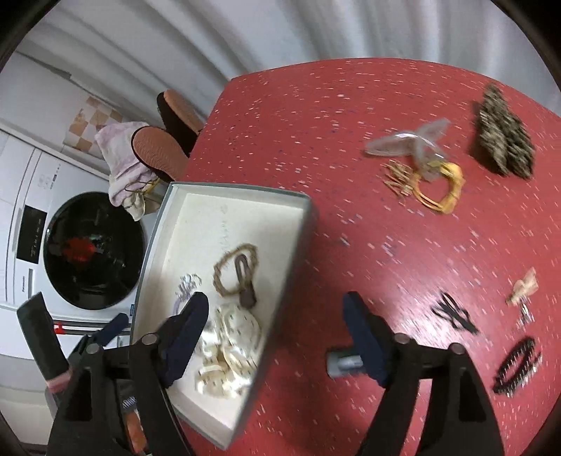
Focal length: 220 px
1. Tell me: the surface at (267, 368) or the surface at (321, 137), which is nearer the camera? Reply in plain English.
Between the surface at (267, 368) and the surface at (321, 137), the one more in the foreground is the surface at (267, 368).
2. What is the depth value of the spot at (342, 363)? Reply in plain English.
Measured from the camera, the spot at (342, 363) is 15.0 cm away.
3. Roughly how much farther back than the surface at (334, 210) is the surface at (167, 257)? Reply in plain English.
The extra depth of the surface at (167, 257) over the surface at (334, 210) is 8.5 cm.
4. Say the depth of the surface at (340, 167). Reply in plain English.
The distance between the camera and the surface at (340, 167) comes out to 20.4 cm.
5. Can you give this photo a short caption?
Gripper above a red patterned surface
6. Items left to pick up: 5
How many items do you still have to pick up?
I still have 5 items to pick up.
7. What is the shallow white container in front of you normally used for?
Holding small items together
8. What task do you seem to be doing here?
I seem to be tidying small items from a table.
